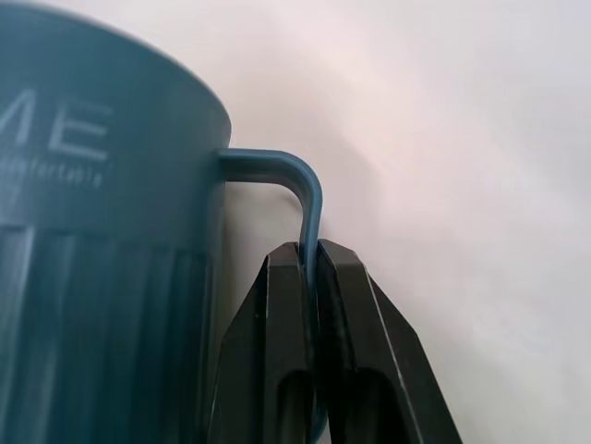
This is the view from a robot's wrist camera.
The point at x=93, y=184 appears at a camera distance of 65mm.
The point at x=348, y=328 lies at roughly 61mm from the camera.
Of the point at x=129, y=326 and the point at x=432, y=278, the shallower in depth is the point at x=129, y=326.
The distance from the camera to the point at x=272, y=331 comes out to 61mm.
